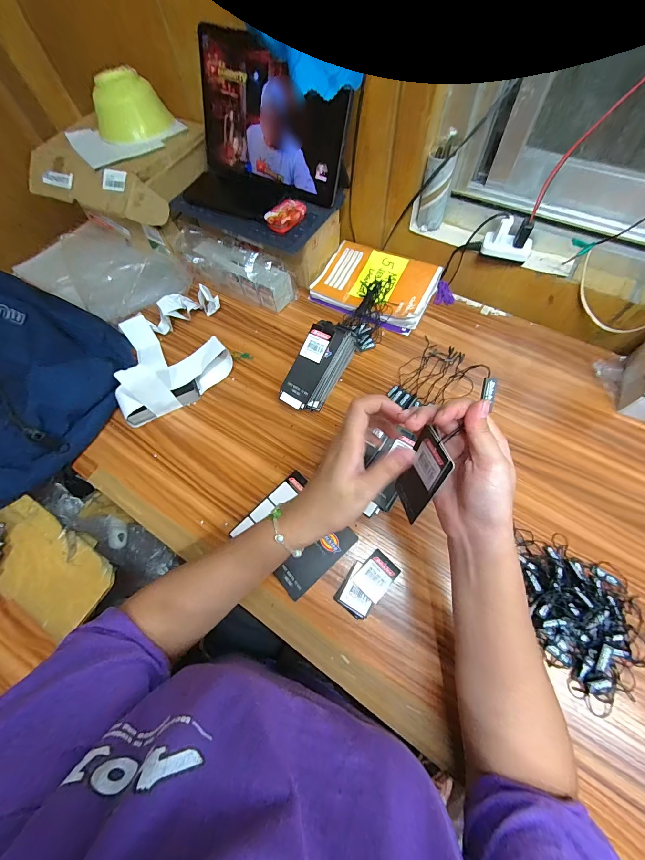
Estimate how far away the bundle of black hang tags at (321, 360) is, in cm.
47.1
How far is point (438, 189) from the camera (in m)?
0.48
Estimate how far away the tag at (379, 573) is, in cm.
38.3
